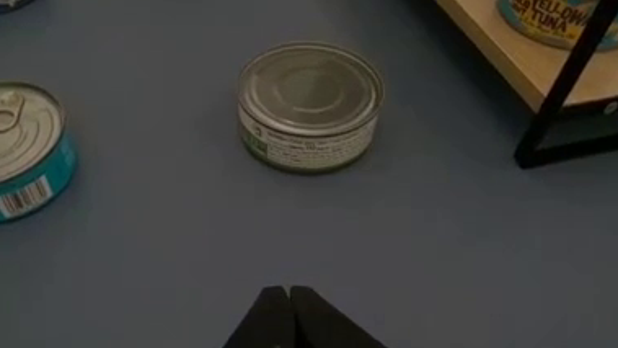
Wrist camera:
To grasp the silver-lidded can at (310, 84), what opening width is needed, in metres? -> About 0.079 metres.
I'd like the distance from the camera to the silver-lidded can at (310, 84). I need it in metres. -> Its depth is about 0.312 metres.
